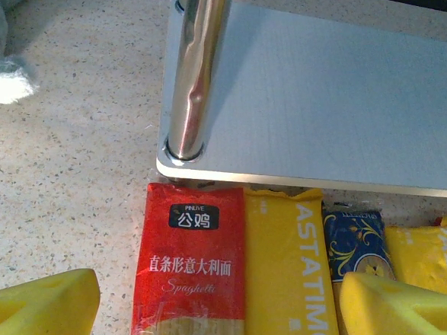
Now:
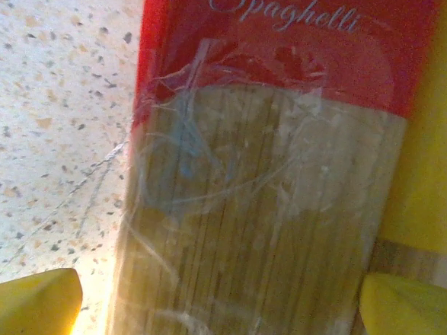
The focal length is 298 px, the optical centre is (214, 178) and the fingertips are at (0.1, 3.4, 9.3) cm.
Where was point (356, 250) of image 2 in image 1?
out of view
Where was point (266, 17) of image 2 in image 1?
[183, 291]
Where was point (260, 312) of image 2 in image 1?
out of view
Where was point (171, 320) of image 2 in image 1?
out of view
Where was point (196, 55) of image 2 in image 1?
[158, 308]
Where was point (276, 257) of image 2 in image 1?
out of view
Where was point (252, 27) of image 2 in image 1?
[178, 295]
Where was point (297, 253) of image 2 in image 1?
out of view
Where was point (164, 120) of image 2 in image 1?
out of view
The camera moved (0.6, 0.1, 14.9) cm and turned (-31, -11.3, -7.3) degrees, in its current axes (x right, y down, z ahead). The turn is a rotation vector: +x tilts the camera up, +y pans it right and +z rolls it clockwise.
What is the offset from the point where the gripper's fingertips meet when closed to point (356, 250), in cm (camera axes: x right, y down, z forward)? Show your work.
In image 1: out of view, so can't triangulate
Depth by eye ≈ 8.7 cm
Right of the camera = (x − centre x) × depth ÷ focal length = (356 − 214) × 8.7 ÷ 298 = 4.1 cm
Down from the camera = (y − centre y) × depth ÷ focal length = (250 − 178) × 8.7 ÷ 298 = 2.1 cm
Offset = (right, down, depth) − fingertips = (4.1, 2.1, 8.7) − (0.1, 3.4, 9.3) = (4.0, -1.3, -0.6) cm
Between the fingers? maybe
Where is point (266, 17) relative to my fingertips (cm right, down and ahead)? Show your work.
In image 1: (183, 291)
Lens distortion: small
With the camera's turn undone = (183, 291) rotated by (31, 11.3, 7.3) degrees = (240, 123)
Disparity in y = 123 − 17 = 106 px
Pixels from centre = 123 − 178 = -55 px
Depth = (focal length × move down − pixels from centre × move ahead) ÷ disparity = (298 × 0.1 − (-55) × 14.9) ÷ 106 = (29.8 − (-819.5)) ÷ 106 = 849.3 ÷ 106 = 8.0 cm
Right of the camera = (x − centre x) × depth ÷ focal length = (266 − 214) × 8.0 ÷ 298 = 1.4 cm
Down from the camera = (y − centre y) × depth ÷ focal length = (17 − 178) × 8.0 ÷ 298 = -4.3 cm
Offset = (right, down, depth) − fingertips = (1.4, -4.3, 8.0) − (0.1, 3.4, 9.3) = (1.3, -7.7, -1.3) cm
Between the fingers? no
